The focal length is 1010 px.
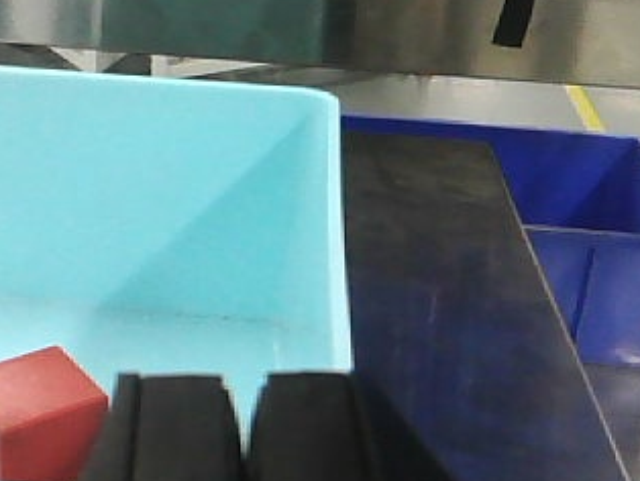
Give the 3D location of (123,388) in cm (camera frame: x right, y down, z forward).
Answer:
(-2.2, 1.7, 11.3)

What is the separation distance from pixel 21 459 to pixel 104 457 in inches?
8.14

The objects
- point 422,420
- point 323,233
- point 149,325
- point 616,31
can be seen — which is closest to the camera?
point 323,233

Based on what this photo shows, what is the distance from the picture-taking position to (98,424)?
30.6 cm

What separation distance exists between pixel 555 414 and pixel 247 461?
29.7cm

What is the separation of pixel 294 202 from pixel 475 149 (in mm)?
254

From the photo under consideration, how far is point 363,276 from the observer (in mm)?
462

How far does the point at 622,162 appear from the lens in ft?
4.544

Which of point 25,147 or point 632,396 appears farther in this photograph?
point 632,396

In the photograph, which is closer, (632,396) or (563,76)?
(563,76)

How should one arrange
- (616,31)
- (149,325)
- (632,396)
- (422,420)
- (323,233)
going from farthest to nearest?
(632,396) > (616,31) > (149,325) > (422,420) > (323,233)

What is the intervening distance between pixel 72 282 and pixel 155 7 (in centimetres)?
24.2

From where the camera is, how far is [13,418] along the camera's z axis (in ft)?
0.948

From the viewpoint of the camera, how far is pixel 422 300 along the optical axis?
44.8 cm

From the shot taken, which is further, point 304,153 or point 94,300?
point 94,300

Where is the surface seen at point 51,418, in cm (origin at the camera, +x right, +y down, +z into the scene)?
(-7.8, 5.2, 29.4)

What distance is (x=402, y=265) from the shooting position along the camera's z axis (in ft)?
1.567

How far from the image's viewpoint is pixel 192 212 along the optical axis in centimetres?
39.7

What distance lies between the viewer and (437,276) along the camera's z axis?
470 mm

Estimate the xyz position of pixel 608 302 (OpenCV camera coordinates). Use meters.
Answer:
(0.319, 0.067, 1.164)

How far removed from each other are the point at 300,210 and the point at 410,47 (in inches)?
9.88

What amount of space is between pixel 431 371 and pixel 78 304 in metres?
0.145

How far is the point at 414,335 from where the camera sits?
0.420 m
